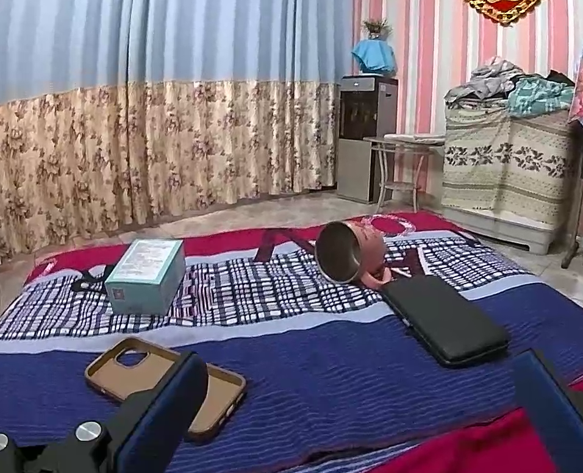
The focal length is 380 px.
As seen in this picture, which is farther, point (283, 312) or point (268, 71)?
point (268, 71)

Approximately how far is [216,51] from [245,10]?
397 millimetres

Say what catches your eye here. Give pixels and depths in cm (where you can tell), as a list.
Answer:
- black wallet-like case (441, 319): 34.9 cm
- brown phone case (217, 390)
- teal box (147, 276): 39.5 cm
- tipped pink cup (352, 259): 44.6 cm
- striped bed (334, 397): 27.8 cm

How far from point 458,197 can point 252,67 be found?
1713mm

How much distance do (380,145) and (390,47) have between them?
874mm

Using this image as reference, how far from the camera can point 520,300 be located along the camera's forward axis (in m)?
0.384

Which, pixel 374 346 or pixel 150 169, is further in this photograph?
pixel 150 169

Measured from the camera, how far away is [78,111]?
75.77 inches

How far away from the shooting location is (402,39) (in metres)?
2.666

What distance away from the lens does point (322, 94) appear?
296.1 cm

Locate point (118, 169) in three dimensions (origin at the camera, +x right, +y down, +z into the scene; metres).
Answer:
(-1.118, -0.420, 2.201)

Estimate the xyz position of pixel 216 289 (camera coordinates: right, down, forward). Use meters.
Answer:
(-0.090, 0.062, 0.439)

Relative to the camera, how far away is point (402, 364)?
309 mm

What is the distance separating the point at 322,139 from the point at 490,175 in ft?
5.003

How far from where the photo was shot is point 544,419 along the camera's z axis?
0.072 m

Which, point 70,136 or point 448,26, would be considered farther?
point 448,26

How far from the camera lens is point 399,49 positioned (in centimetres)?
271.6

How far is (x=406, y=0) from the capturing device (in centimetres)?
252.9
